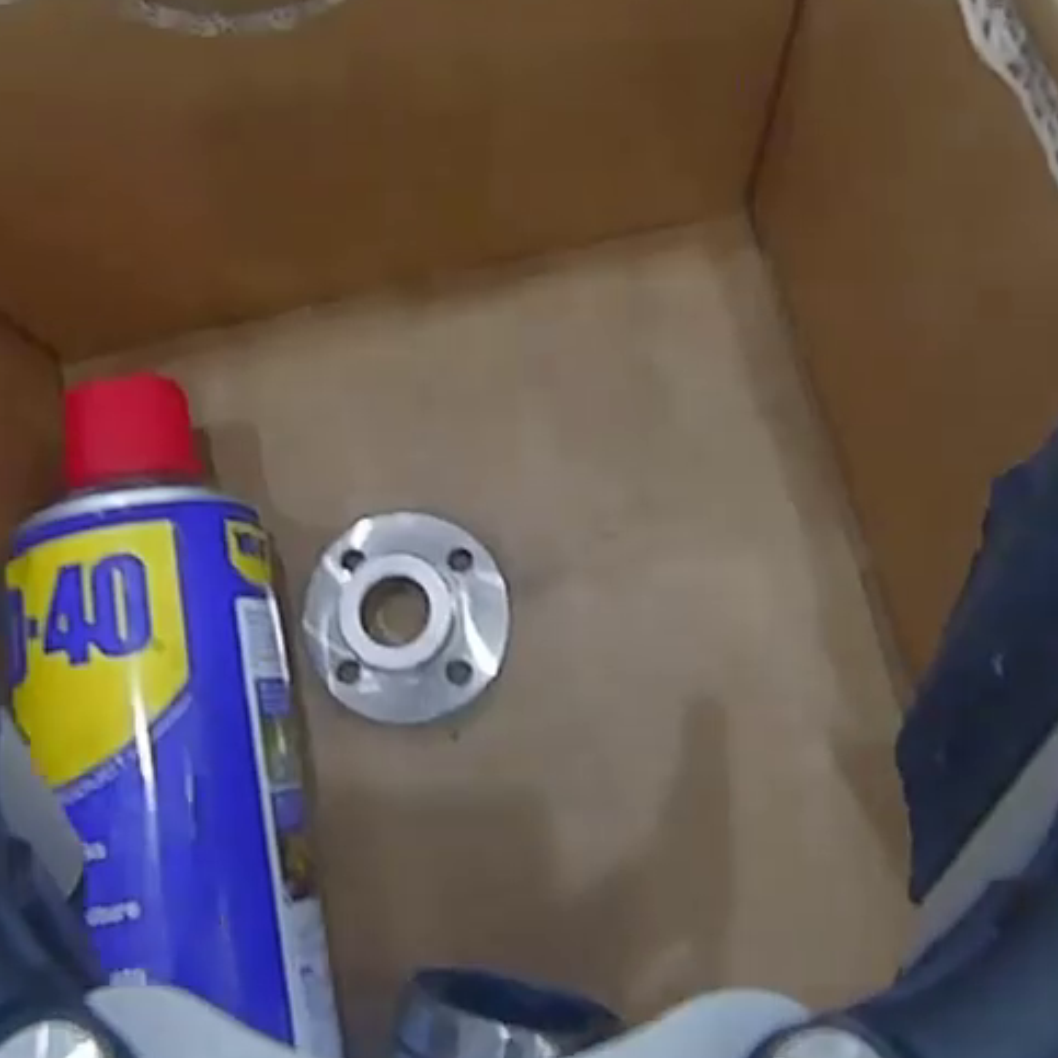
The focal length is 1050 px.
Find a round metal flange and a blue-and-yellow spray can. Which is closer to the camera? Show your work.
Round metal flange: pixel (412, 612), depth ≈ 28.2 cm
Blue-and-yellow spray can: pixel (150, 717), depth ≈ 22.3 cm
Comparison: 22.3 < 28.2
Closer to the camera: blue-and-yellow spray can
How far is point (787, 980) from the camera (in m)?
0.242
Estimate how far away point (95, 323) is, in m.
0.299
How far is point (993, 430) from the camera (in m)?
0.181
